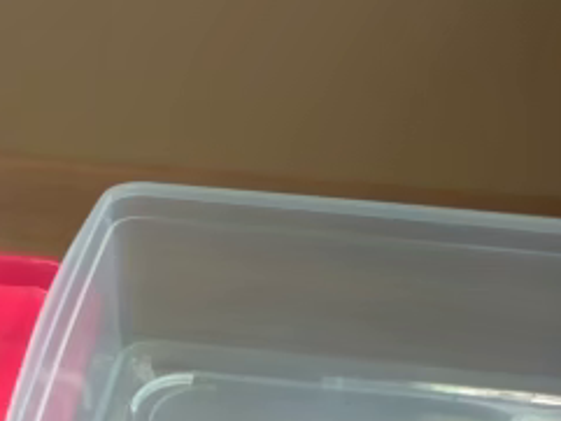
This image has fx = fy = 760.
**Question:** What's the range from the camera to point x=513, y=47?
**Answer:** 593 millimeters

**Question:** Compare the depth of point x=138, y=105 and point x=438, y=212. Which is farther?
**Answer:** Point x=138, y=105

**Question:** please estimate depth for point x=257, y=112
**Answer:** 608 millimeters

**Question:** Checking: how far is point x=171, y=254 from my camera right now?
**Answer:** 358 millimeters

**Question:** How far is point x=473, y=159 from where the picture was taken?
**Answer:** 636 millimeters

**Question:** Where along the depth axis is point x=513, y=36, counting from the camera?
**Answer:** 589 millimeters

